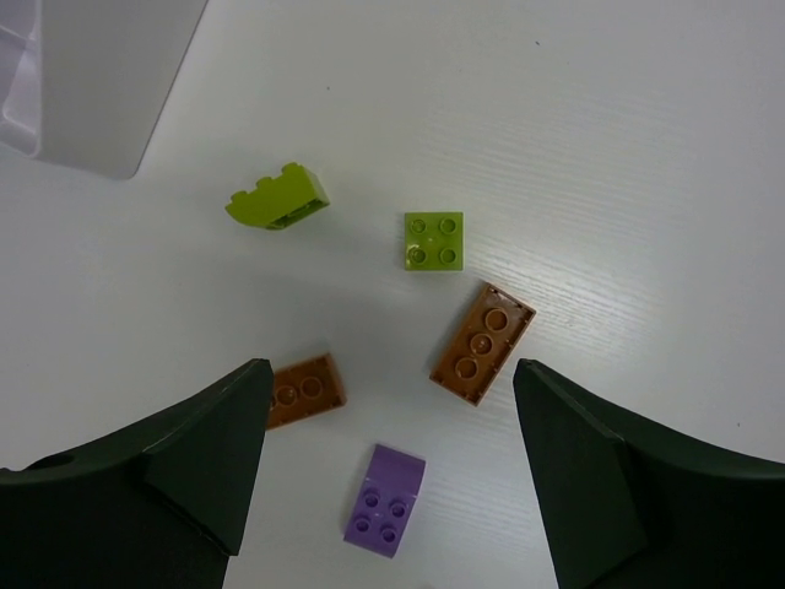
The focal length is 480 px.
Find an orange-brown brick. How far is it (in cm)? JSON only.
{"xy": [497, 319], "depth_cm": 27.1}
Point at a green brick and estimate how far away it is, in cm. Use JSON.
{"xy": [434, 233], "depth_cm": 26.1}
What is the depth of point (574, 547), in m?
0.10
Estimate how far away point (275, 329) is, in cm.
28.8
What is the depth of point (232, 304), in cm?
28.9
